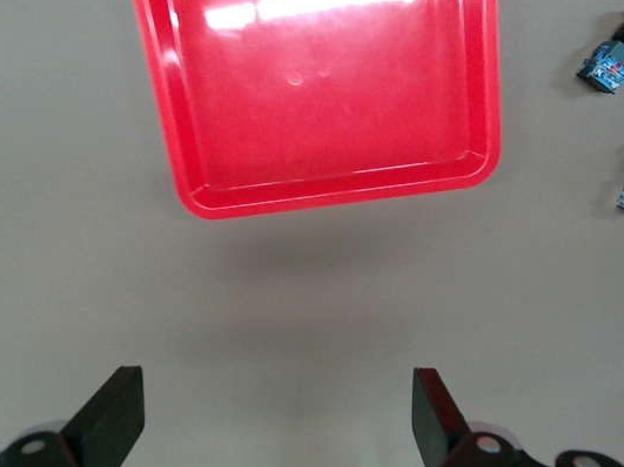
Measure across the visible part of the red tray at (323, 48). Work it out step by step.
Physical size ≈ 32.8 cm
Opposite edges: (153, 83), (497, 40)
Size in pixels = √((497 − 153)² + (83 − 40)²) = 347 px
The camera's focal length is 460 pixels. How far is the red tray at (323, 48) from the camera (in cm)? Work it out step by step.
Distance from the camera = focal length × physical size ÷ size in pixels = 460 × 32.8 ÷ 347 = 43.5 cm
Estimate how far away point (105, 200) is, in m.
0.498
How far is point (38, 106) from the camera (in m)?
0.470
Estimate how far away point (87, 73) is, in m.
0.461
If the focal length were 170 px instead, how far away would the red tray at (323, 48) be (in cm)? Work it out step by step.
Distance from the camera = focal length × physical size ÷ size in pixels = 170 × 32.8 ÷ 347 = 16.1 cm
